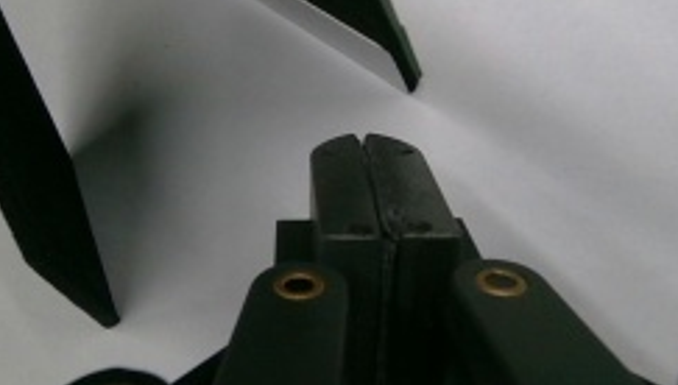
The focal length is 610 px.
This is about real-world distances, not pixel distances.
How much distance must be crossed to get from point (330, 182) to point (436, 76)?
0.224ft

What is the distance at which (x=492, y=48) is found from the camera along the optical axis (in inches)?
5.88

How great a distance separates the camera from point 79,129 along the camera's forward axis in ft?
0.510

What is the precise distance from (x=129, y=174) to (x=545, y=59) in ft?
0.348

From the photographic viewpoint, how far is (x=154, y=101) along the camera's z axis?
0.156 metres

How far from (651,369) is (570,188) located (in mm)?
39

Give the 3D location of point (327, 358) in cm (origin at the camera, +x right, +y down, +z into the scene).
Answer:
(-0.1, 1.6, 6.1)

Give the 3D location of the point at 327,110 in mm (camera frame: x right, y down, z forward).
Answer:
(-3, -21, 149)

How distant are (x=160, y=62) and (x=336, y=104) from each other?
5.0cm

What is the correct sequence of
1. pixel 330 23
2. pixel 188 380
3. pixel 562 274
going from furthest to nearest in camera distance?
pixel 330 23 → pixel 562 274 → pixel 188 380

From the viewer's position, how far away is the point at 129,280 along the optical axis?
0.140 m

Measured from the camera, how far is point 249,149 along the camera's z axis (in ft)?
0.486

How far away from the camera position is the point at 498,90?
146mm

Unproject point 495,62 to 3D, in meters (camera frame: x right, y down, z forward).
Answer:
(0.038, -0.032, 0.148)

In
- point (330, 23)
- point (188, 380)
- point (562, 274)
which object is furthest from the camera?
point (330, 23)

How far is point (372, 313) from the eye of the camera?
80 mm

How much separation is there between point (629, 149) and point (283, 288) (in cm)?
9.9

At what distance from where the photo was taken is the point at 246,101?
15.3 cm

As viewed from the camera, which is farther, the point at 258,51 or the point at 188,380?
the point at 258,51

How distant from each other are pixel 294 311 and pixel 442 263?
0.022 m

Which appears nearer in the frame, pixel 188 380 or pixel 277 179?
pixel 188 380

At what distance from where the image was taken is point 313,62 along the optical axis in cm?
15.4

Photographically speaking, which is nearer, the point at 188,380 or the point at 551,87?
the point at 188,380
